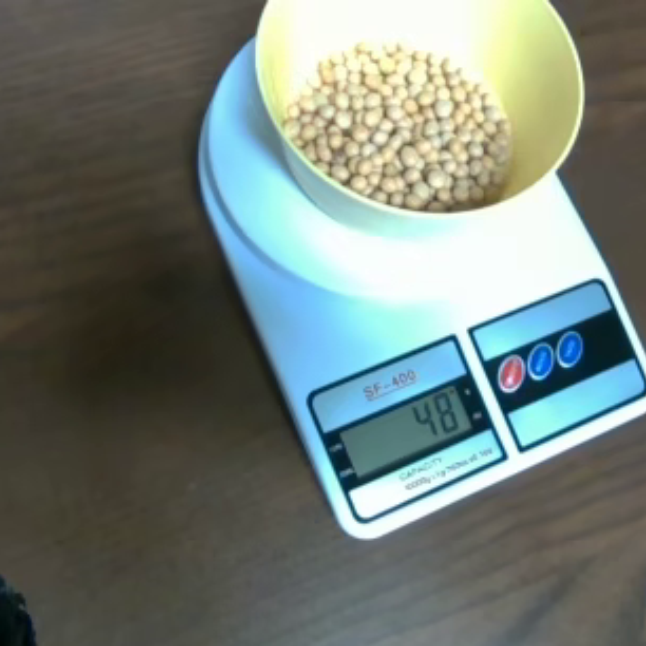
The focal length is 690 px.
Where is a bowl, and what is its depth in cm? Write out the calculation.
Position in the image: (505, 39)
Endpoints: (273, 118), (579, 118)
Apparent size = 579 - 273 = 306 px
Physical size ~ 11.3 cm
Distance = focal length * physical size / apparent size = 690 * 11.3 / 306 = 25.5 cm
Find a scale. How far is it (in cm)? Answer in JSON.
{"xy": [454, 347], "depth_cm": 28.1}
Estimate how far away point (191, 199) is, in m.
0.31
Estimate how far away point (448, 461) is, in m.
0.27
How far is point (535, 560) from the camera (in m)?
0.28
